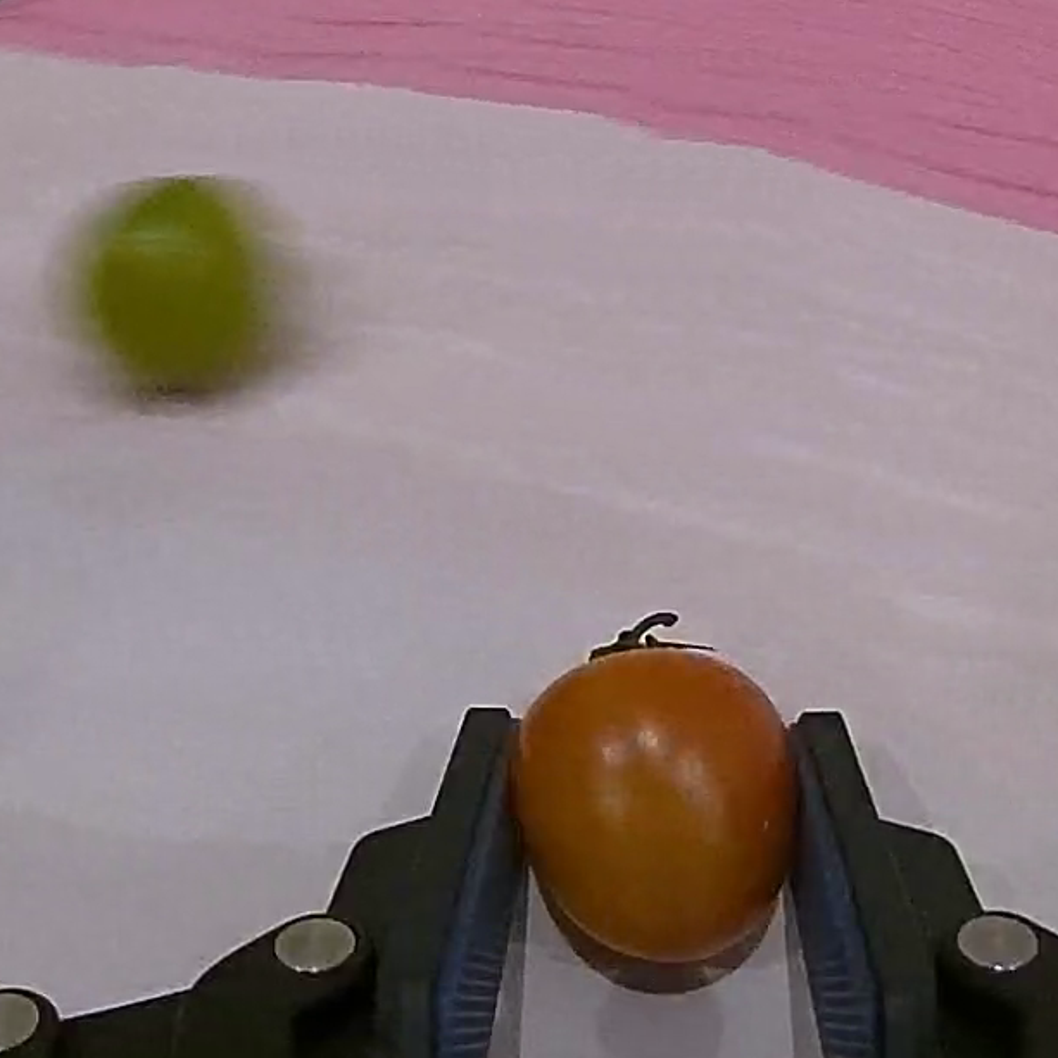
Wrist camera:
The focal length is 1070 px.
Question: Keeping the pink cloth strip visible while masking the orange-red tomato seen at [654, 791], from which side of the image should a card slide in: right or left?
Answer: left

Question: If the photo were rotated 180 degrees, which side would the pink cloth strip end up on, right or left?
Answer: left

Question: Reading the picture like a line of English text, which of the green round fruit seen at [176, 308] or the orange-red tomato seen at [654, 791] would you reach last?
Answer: the orange-red tomato

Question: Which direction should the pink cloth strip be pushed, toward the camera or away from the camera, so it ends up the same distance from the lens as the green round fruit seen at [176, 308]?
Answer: toward the camera

